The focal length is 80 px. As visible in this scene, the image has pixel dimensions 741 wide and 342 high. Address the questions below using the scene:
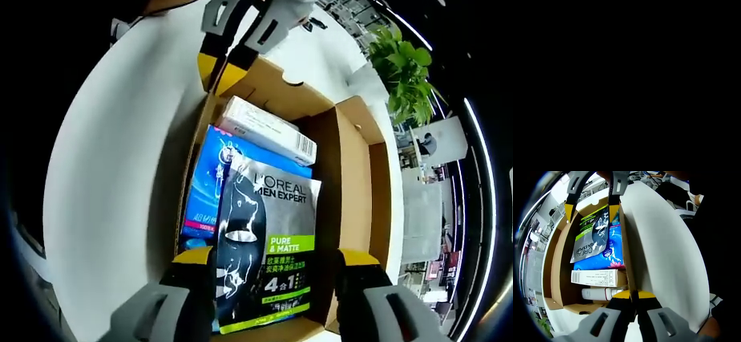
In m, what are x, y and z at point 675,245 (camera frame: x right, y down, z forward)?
(0.118, -0.033, 0.177)

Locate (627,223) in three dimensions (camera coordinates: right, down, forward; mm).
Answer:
(-16, -112, 228)

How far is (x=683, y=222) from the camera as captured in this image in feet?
0.644

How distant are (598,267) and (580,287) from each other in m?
0.092

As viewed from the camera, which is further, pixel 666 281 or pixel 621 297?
pixel 666 281

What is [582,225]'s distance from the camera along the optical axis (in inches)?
6.99

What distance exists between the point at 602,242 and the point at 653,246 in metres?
0.125

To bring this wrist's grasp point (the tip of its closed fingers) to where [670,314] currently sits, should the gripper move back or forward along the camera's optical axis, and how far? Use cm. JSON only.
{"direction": "back", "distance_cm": 7.9}

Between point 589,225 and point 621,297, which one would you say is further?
point 589,225

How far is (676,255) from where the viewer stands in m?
0.169

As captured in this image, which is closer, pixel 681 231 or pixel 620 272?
pixel 620 272

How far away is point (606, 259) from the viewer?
0.429ft

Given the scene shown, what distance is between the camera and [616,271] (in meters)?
0.114

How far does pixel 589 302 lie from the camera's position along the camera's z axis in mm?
145

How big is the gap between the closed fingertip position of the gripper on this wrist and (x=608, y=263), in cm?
5.6

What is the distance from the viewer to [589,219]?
0.182 m

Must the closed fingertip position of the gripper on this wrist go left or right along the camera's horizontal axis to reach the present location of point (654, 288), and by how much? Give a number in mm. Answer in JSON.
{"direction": "right", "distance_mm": 52}

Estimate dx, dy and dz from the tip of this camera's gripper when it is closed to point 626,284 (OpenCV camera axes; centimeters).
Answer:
(-0.9, 1.1, 3.7)

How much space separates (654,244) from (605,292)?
163 millimetres

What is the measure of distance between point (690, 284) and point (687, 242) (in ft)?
0.393

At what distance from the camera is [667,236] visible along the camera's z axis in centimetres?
19.0

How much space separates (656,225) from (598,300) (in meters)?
0.259

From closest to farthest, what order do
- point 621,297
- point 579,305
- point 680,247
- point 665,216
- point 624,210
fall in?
point 621,297, point 579,305, point 680,247, point 665,216, point 624,210

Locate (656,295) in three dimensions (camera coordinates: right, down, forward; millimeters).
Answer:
(54, 87, 148)

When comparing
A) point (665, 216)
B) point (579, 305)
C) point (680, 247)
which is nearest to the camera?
point (579, 305)

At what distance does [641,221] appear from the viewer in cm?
22.0

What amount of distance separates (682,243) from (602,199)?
0.908 ft
